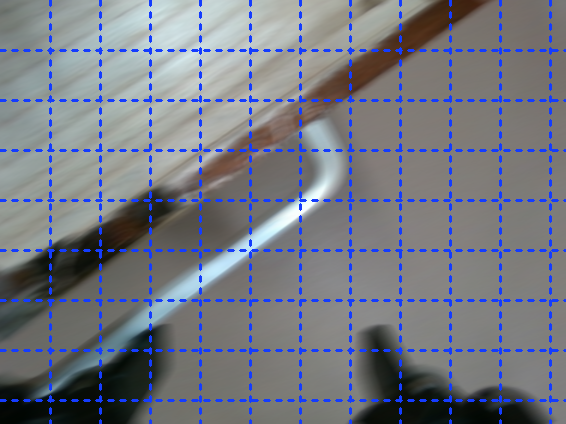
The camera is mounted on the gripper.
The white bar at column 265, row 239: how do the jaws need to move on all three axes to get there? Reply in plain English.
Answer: Estimate: 0.002m right, 0.054m up and 0.018m back.
